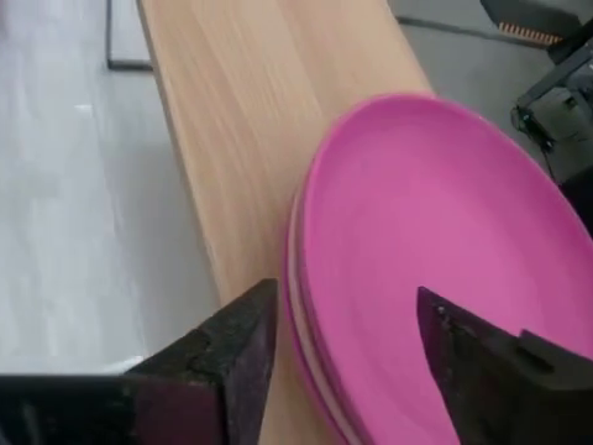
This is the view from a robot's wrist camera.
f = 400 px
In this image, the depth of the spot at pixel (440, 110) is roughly 21.5 centimetres.
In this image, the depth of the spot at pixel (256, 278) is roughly 17.0 centimetres.
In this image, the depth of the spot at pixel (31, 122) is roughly 30.9 centimetres.
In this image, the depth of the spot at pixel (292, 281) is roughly 14.8 centimetres.
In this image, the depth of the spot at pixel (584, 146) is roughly 231.0 centimetres.
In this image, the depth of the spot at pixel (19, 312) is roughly 25.5 centimetres.
